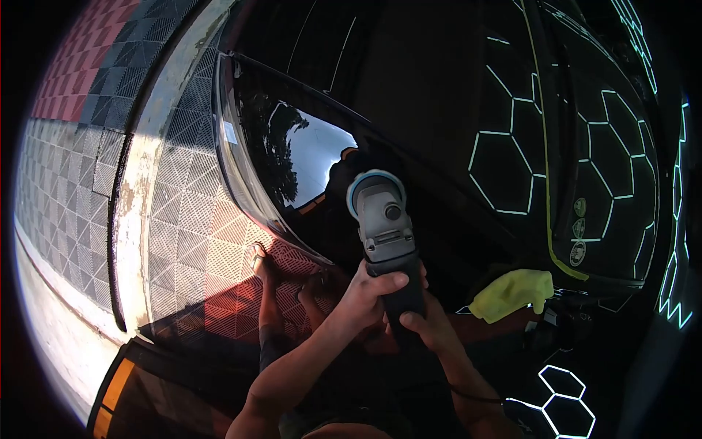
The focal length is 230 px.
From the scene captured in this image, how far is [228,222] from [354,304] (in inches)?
37.66

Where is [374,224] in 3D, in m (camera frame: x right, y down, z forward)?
(0.014, 0.007, 0.253)

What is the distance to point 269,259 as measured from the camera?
103.6cm

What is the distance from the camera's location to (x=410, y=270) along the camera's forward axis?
9.97 inches

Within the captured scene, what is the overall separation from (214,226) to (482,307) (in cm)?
114.9

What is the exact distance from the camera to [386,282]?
0.800 feet

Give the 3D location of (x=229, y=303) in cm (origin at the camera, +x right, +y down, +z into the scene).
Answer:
(-73.1, 47.2, 102.0)

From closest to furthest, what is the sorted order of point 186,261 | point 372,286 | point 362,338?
1. point 372,286
2. point 362,338
3. point 186,261

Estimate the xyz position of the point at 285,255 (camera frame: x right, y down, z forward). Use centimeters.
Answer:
(-37.9, 18.8, 107.4)

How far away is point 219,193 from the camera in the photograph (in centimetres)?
93.5

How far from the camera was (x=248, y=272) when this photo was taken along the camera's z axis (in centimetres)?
102.8

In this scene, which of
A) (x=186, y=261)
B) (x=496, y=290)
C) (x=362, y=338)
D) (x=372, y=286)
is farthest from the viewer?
(x=186, y=261)

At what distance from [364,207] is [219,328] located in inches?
51.28

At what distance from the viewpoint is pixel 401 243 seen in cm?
24.3

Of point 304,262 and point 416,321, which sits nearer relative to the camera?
point 416,321

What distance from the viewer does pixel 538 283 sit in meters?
0.350

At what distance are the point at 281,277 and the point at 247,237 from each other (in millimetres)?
271

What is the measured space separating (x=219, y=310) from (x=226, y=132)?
42.24 inches

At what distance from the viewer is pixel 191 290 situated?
0.941m

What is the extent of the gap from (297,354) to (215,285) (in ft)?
3.293

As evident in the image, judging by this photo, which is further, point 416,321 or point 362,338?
point 362,338

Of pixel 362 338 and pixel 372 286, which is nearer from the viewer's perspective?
pixel 372 286

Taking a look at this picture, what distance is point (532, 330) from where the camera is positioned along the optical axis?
2.298m
